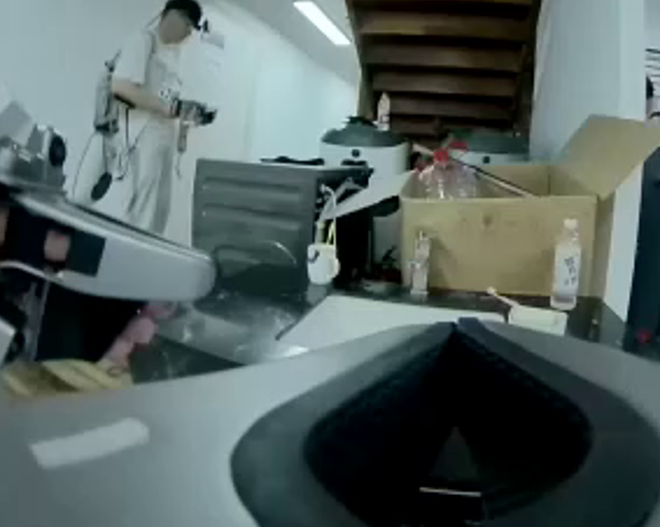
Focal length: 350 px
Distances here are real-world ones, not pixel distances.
**Question:** What is the Euclidean distance between point 490,246 and point 178,322? Reply in plain English.
**Answer:** Somewhere around 73 centimetres.

**Question:** Point 385,122 nearer to the lens than point 178,322? True or false?
**Answer:** False.

**Question:** Give an estimate of the distance between point 302,43 and point 411,180. Reply in plain English.
**Answer:** Approximately 318 centimetres.

**Question:** How far away from the viewer does point 551,82 sit? Reply in plain English.
**Answer:** Roughly 168 centimetres from the viewpoint.

**Question:** At what distance from the camera does point 411,180 appear? Reply in plain English.
**Answer:** 120 centimetres from the camera.

**Question:** Answer this for the image: point 490,246 closer to the camera than point 558,159? True or false?
**Answer:** True.

